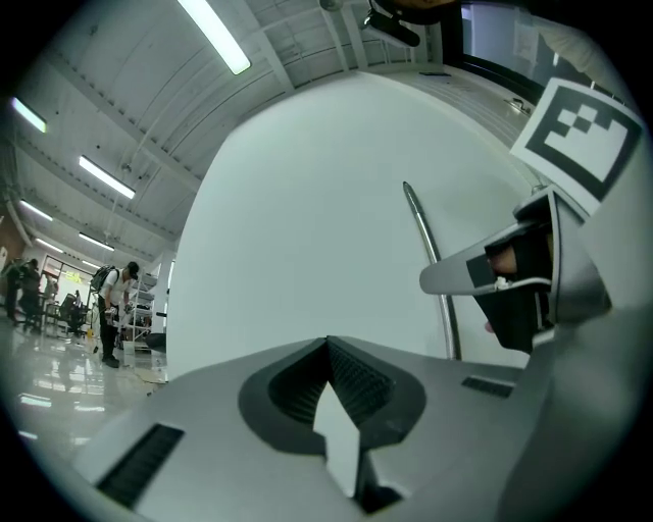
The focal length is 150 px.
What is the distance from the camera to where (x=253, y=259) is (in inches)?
15.84

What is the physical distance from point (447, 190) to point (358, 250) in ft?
0.830

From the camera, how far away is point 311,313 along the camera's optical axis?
0.298 m

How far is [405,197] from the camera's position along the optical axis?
1.018 ft

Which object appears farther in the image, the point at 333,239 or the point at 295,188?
the point at 295,188

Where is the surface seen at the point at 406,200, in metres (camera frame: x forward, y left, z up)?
(0.307, -0.179, 0.132)

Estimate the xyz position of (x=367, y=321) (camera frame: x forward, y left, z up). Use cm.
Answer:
(25.7, -7.4, -11.1)

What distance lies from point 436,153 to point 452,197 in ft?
0.545

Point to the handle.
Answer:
(429,246)

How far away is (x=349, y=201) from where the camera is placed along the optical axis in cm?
35.8

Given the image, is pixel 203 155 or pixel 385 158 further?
pixel 203 155

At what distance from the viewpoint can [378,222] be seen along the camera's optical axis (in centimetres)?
31.4

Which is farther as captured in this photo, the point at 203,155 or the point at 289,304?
the point at 203,155

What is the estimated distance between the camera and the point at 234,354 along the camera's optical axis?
32.7 centimetres

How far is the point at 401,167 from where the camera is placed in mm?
341

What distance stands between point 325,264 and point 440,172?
1.184 ft

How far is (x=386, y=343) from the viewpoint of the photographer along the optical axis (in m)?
0.235

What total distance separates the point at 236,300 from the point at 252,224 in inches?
9.23
